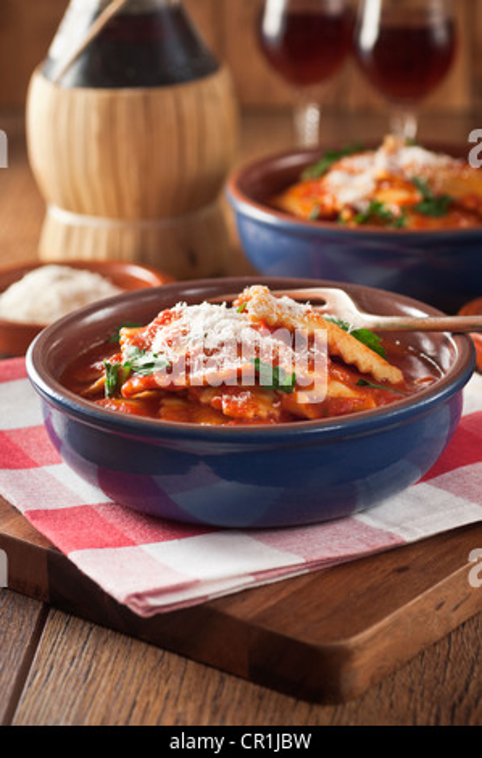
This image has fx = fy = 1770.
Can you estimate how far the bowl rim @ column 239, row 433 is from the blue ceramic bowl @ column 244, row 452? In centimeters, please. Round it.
1
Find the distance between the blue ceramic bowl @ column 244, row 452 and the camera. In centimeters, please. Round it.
70
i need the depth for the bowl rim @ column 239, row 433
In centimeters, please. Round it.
70
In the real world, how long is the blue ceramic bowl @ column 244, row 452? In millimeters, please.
165
